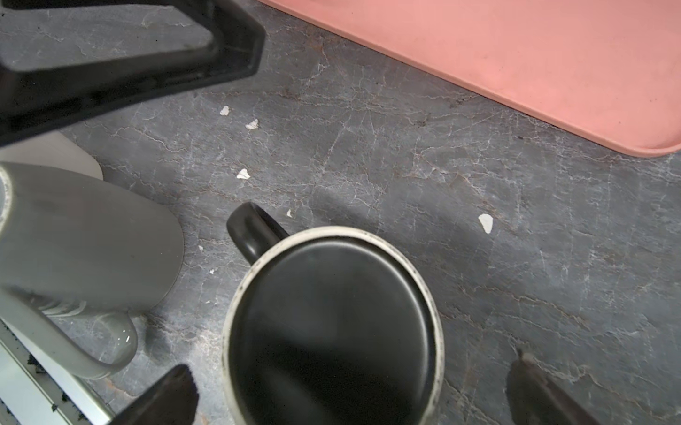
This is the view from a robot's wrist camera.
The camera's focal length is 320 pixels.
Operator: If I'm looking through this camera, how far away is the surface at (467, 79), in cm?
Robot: 23.7 centimetres
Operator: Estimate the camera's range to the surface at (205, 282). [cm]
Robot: 22.9 centimetres
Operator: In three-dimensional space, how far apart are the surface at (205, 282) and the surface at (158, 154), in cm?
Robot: 11.4 centimetres
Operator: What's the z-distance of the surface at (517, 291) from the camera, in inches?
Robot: 7.7 inches
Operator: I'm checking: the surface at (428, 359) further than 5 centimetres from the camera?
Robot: yep
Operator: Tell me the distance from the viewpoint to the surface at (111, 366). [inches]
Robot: 7.4 inches
